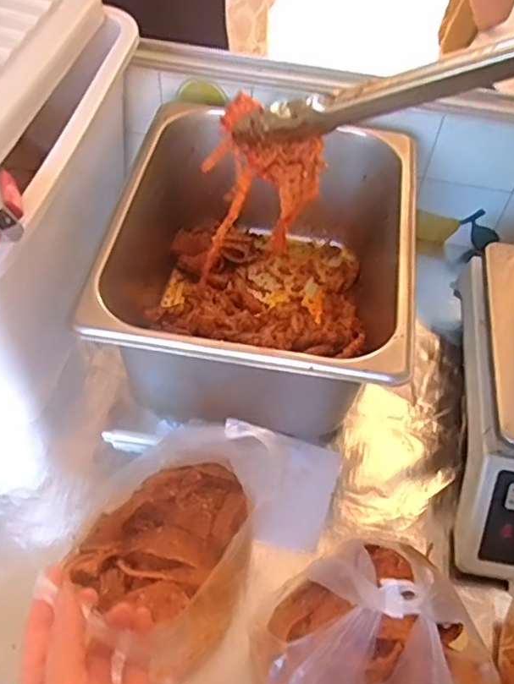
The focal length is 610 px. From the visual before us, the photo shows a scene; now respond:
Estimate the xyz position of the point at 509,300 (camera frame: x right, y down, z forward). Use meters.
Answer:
(0.225, -0.036, 0.552)

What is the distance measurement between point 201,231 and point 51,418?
28.5 centimetres

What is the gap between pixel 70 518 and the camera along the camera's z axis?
20.02 inches

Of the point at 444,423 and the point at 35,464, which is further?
the point at 444,423

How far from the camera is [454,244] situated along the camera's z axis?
0.764 metres

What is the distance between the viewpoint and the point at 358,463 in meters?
0.570

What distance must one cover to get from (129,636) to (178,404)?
0.245m

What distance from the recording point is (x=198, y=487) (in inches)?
19.42

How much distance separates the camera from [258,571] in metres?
0.493

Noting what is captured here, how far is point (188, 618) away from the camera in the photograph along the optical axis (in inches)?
15.50

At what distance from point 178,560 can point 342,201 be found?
435mm

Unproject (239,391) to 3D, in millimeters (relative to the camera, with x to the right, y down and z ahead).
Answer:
(-16, 46, 560)

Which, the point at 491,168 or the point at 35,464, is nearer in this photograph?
the point at 35,464

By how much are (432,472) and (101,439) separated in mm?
309

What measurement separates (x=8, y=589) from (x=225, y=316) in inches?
11.95

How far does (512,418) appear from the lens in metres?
0.472

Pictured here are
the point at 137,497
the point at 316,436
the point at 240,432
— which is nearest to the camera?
the point at 240,432

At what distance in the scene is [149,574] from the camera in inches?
17.33

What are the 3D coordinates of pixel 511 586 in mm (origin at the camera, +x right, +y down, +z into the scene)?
(201, 193, 471)

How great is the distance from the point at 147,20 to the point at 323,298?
436 millimetres

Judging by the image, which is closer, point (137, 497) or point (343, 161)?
point (137, 497)

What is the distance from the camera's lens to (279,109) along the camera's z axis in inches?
16.60

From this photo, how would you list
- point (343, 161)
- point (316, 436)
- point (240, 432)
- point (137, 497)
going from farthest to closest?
point (343, 161) > point (316, 436) > point (137, 497) > point (240, 432)
